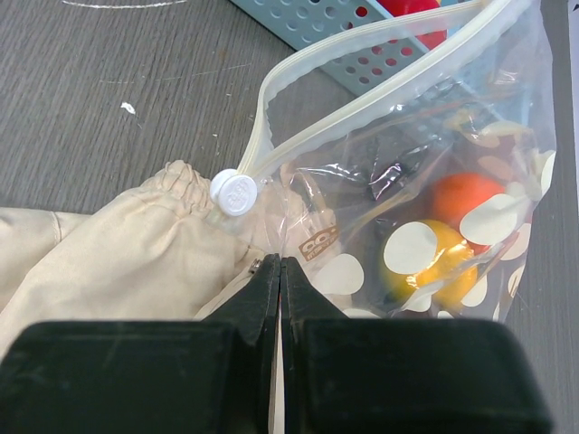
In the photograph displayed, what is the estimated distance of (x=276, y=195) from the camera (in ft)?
0.762

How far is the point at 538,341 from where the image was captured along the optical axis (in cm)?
40.6

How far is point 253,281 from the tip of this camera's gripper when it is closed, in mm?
37

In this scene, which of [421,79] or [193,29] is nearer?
[421,79]

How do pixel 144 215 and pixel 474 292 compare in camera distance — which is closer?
pixel 144 215

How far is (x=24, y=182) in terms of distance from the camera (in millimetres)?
190

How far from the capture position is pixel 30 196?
190 mm

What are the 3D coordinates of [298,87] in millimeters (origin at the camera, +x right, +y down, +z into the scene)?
(11, -110, 292)

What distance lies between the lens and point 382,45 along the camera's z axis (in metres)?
0.258

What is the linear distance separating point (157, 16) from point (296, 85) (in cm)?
11.3

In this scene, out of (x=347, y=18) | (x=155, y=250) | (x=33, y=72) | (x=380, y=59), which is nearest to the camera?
(x=155, y=250)

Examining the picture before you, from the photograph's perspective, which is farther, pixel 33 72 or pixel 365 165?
pixel 365 165

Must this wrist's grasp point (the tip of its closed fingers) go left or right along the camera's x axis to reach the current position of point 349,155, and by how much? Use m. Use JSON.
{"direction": "right", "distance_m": 0.052}

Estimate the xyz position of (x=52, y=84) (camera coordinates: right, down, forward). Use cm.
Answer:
(-13.5, -8.0, 20.5)

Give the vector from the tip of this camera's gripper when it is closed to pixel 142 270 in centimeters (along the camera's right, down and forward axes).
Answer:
(-6.9, 0.7, 2.9)

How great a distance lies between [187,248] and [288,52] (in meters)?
0.194

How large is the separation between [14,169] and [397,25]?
0.774 ft

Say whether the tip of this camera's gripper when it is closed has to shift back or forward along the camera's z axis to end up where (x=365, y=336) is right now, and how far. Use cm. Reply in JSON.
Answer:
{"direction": "back", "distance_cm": 11.6}

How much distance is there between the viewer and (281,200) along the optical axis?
0.233 metres

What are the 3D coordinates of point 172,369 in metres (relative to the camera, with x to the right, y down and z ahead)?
(-0.010, 0.013, 0.032)

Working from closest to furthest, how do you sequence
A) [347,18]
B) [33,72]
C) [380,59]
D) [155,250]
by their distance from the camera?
[155,250], [33,72], [347,18], [380,59]

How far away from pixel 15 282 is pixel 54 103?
0.349 ft

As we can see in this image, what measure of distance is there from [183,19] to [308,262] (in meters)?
0.194

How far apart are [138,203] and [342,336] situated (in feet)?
0.567

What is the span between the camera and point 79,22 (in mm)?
217

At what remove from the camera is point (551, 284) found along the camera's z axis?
17.30 inches

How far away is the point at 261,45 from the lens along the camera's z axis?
0.925ft
